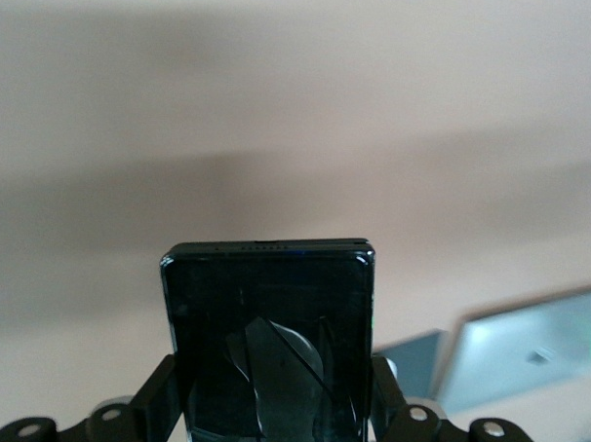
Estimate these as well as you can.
From the lens, point (456, 54) is about 0.27 meters away.
The estimated depth of point (20, 247) from the camera is 0.26 meters.
Point (93, 93) is at a depth of 0.22 meters.
